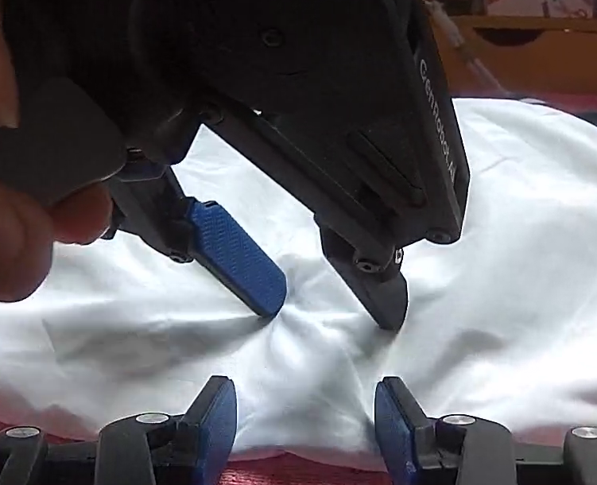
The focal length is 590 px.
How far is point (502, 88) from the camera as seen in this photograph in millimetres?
502

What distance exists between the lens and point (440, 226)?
14.2 centimetres

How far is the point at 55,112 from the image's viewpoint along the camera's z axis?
102 millimetres

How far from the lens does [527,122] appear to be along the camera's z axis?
0.27 meters

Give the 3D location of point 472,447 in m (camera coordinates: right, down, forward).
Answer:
(0.027, 0.032, 0.086)

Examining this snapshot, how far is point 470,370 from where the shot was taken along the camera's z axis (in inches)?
6.63

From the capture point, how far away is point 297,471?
0.494ft

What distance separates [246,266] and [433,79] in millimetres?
97

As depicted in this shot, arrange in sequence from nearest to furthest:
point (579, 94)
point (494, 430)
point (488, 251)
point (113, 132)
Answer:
point (494, 430), point (113, 132), point (488, 251), point (579, 94)

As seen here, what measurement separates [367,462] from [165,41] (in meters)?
0.11

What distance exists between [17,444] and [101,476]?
1.7 centimetres

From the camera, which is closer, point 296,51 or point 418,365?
point 296,51

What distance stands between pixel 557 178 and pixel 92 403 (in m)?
0.20

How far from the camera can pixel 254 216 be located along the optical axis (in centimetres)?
26.4

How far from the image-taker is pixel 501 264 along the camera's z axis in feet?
0.64

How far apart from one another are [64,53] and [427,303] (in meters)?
0.13

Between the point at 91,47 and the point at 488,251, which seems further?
the point at 488,251

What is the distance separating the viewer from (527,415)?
0.15 meters

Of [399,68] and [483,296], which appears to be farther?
[483,296]

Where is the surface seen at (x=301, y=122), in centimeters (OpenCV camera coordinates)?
(0.1, -2.4, 11.9)

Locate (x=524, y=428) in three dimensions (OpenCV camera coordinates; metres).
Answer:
(0.059, 0.049, 0.144)

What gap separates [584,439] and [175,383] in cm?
10.1

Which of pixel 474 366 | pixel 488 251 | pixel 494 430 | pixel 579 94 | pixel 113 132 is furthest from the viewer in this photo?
pixel 579 94
